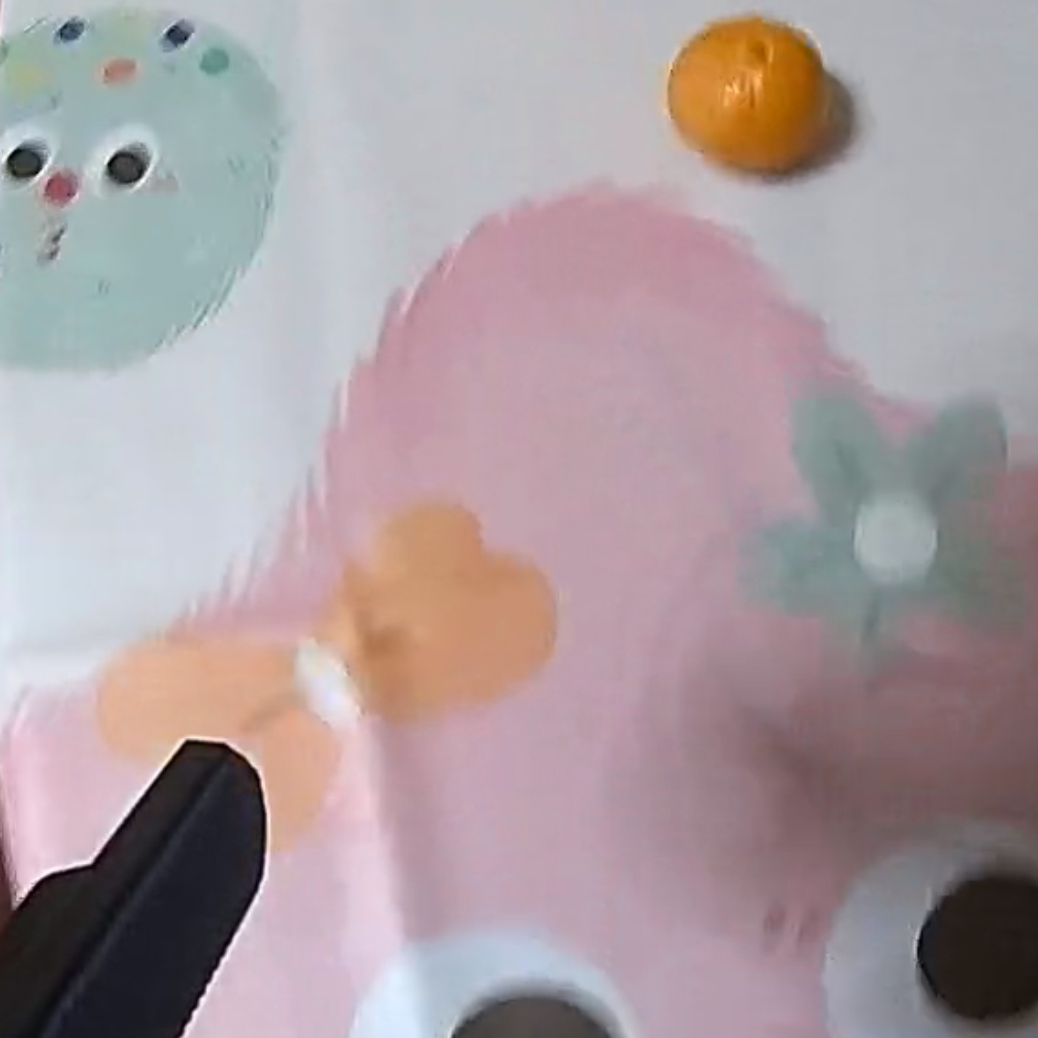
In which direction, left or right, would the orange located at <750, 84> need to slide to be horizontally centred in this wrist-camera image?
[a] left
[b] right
a
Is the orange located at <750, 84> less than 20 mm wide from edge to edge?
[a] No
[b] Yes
a
